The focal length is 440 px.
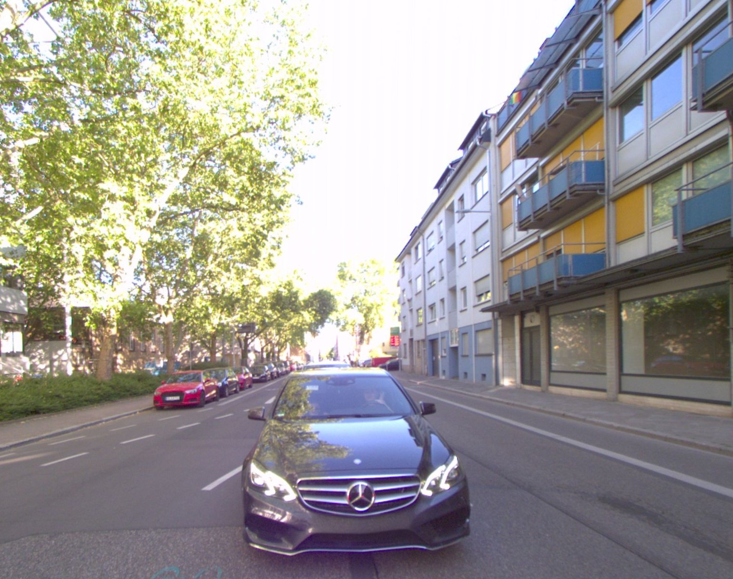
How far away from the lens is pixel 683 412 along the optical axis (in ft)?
36.6

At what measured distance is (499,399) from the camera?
16.8 m

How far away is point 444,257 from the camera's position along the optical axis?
32427 mm

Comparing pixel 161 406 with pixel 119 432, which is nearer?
pixel 119 432

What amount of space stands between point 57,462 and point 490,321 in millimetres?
20238

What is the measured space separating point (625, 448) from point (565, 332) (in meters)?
9.85

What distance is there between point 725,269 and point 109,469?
13.1 meters

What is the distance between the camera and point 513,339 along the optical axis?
21634 mm

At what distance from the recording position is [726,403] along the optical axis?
33.3ft

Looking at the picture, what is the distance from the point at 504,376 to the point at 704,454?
13884 mm

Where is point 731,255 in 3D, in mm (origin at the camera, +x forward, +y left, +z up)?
(10239, -7479, 592)

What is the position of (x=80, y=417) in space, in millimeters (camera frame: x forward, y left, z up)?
(12943, 9466, -4125)

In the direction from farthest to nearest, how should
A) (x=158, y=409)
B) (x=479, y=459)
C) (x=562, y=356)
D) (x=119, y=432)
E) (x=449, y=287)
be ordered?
(x=449, y=287)
(x=562, y=356)
(x=158, y=409)
(x=119, y=432)
(x=479, y=459)

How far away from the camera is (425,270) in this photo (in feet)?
124

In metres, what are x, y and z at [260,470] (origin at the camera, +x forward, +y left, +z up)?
(3.17, 0.84, -1.41)

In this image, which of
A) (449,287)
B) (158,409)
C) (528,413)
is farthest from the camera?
(449,287)

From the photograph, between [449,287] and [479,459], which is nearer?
[479,459]

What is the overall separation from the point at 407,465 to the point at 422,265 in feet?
119

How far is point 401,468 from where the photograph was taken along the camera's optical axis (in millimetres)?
3295

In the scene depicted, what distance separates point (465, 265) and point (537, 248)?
28.8ft

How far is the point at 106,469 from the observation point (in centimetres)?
640

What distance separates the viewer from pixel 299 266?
37.8 meters

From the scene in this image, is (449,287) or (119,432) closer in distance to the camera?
(119,432)
